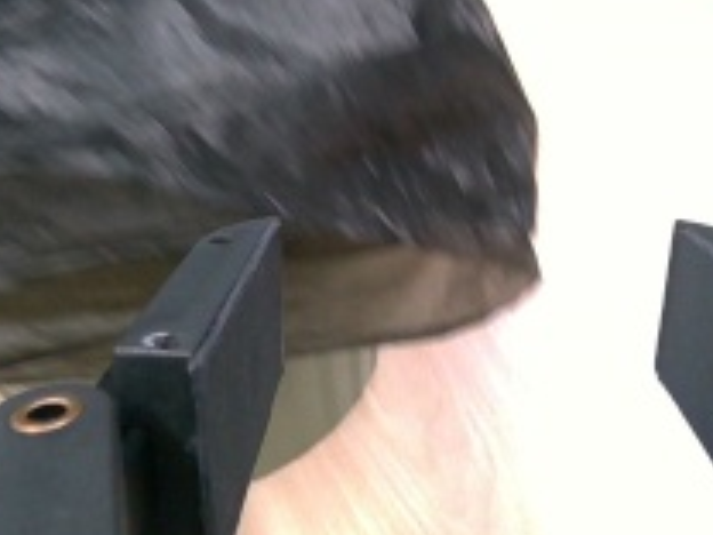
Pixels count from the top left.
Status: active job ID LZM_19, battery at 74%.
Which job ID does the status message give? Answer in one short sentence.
The active job ID is LZM_19.

Of point <598, 327> and point <203, 334>, is the latter farther from the camera? (Y/N)
N

How far does the camera sit from point <656, 36>? No need to be exact.
491 millimetres

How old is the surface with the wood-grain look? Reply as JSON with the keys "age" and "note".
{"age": null, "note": "The photo can't show how old the surface is."}

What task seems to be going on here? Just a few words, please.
Handling a black plastic bag

So is the bag at pixel <70, 97> further from the camera than 99 millimetres, would you say? (Y/N)
Y

I want to know how far point <46, 313> is from the camera. No need to be exact.
161 millimetres

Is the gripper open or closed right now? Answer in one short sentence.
The gripper is open.

